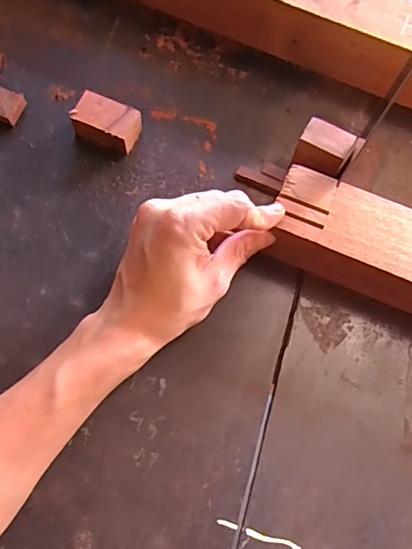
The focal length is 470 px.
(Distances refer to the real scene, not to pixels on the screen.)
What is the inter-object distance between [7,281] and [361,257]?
0.859 ft

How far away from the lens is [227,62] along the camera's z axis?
43.6 cm

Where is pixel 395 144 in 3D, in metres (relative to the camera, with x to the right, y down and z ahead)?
(0.161, -0.110, 0.417)

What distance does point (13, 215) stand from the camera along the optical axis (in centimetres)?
37.4

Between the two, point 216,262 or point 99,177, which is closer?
point 216,262

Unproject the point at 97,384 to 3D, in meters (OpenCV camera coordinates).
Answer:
(-0.069, 0.070, 0.289)

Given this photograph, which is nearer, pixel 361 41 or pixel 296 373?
pixel 296 373

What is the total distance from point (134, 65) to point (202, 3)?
0.077m

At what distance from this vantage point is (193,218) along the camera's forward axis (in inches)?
11.46

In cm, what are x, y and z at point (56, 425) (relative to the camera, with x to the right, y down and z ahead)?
(-9.2, 9.3, 27.8)

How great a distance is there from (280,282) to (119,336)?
0.463ft

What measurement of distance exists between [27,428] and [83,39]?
0.345 metres

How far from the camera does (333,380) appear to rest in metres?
0.348

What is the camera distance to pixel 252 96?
1.397ft

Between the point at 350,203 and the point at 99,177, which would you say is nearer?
the point at 350,203

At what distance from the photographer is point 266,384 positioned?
343 mm

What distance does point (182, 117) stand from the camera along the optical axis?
41.4 centimetres

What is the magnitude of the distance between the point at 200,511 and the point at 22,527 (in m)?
0.121

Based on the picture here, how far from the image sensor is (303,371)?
13.70 inches

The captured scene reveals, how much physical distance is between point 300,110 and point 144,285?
230mm

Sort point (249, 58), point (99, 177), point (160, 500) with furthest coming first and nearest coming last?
point (249, 58) > point (99, 177) > point (160, 500)

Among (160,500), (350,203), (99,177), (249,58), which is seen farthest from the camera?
(249,58)

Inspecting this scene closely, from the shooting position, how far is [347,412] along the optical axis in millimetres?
342
